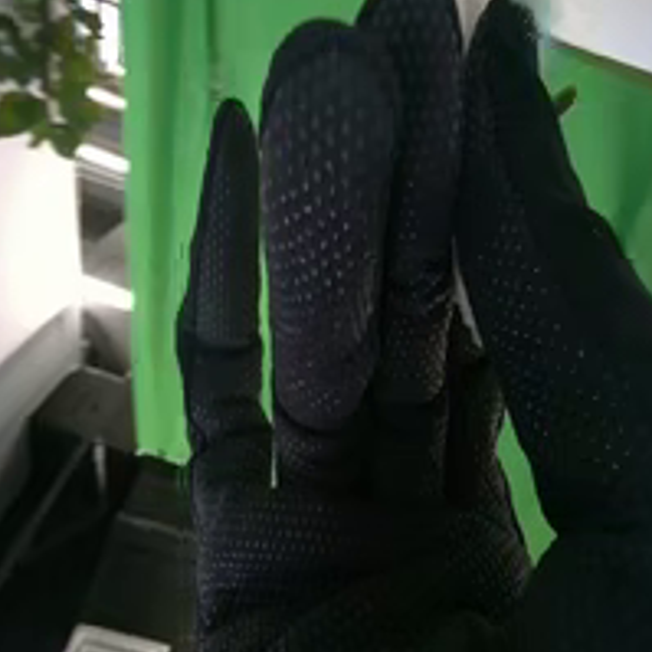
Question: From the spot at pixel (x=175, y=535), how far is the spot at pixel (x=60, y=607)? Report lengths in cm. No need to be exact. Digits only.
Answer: 57

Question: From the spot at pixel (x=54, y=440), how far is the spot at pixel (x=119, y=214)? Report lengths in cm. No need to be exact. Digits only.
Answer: 116

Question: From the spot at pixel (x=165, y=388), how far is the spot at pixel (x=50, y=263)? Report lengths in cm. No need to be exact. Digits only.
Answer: 214

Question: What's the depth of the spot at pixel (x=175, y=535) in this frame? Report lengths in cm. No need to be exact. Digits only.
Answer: 228

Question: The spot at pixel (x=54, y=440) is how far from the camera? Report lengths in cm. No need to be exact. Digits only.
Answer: 279

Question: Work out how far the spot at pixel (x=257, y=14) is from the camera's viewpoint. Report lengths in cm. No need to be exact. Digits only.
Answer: 107

